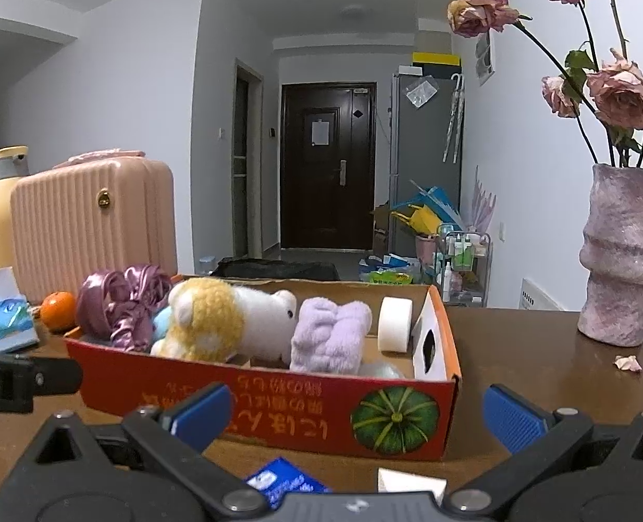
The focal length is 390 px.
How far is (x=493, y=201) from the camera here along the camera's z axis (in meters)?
1.908

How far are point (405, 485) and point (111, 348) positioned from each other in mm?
240

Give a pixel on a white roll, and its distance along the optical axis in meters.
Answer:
[395,324], 0.403 meters

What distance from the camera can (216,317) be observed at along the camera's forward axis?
0.278 m

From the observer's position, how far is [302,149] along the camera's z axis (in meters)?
4.764

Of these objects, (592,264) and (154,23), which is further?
(154,23)

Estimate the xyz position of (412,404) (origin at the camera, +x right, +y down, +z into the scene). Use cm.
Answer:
(5.8, 9.2, 23.4)

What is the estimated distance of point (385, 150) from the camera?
4.625 metres

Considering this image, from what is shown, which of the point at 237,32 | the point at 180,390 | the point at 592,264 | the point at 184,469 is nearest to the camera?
the point at 184,469

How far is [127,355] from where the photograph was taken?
0.269 metres

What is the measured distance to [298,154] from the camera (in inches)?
188.49

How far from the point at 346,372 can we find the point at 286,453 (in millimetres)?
77

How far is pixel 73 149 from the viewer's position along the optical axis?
2809 mm

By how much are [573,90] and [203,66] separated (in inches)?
116.23

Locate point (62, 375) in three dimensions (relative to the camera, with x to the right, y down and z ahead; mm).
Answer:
(-133, 54, 159)

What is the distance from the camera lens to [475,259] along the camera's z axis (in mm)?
1889

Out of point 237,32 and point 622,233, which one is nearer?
point 622,233

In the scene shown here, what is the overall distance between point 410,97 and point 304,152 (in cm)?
217.4
